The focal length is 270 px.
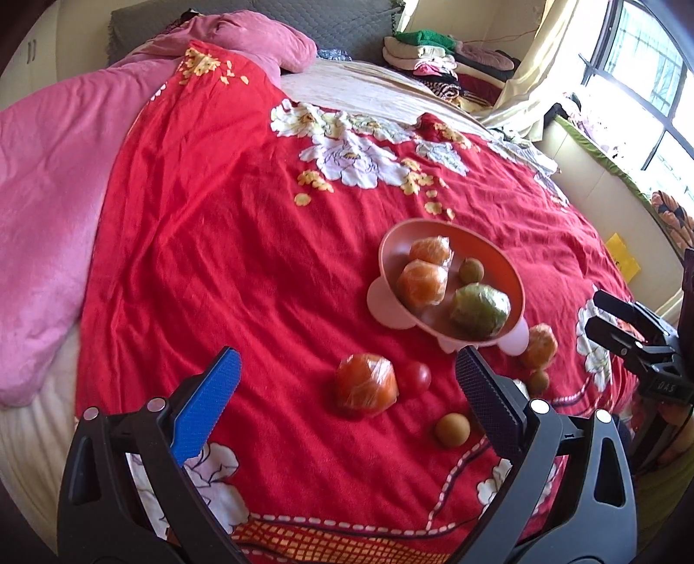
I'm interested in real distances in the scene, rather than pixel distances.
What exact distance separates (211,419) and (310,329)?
0.384 ft

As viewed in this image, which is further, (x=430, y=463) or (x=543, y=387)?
(x=543, y=387)

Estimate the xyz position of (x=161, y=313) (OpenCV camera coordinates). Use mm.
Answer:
(-146, 28, 172)

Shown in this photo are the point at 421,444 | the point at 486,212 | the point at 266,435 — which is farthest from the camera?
the point at 486,212

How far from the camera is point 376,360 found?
159mm

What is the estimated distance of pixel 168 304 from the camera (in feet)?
0.578

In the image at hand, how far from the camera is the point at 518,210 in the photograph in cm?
35.9

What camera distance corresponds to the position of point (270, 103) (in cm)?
35.5

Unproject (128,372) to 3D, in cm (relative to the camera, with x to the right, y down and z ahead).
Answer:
(-16.0, 7.0, 13.8)

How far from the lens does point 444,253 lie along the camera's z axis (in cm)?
22.9

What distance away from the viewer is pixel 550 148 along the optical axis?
1353mm

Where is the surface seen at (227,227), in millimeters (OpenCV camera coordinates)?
(-112, -47, 231)

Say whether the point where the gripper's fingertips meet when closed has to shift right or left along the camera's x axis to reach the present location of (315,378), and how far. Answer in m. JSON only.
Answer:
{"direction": "left", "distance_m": 0.020}

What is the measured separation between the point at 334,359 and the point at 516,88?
2.000 meters

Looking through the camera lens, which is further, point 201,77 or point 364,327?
point 201,77

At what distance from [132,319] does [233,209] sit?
144mm

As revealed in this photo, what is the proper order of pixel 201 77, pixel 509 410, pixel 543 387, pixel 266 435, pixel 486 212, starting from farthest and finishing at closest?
pixel 486 212 → pixel 201 77 → pixel 543 387 → pixel 266 435 → pixel 509 410

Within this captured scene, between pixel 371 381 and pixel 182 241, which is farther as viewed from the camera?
pixel 182 241

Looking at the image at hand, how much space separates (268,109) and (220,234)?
0.261m

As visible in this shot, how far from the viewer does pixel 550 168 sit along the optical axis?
1.147 m

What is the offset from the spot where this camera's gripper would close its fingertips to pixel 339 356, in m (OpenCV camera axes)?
(-0.005, 0.022, 0.055)

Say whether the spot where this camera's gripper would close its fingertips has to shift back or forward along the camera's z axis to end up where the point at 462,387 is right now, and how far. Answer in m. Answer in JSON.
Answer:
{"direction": "back", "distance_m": 0.031}

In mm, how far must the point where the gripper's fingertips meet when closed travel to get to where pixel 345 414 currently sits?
58

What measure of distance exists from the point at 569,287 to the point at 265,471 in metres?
0.395

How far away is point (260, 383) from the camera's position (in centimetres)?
15.1

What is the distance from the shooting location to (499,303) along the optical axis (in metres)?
0.201

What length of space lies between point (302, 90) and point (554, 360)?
819mm
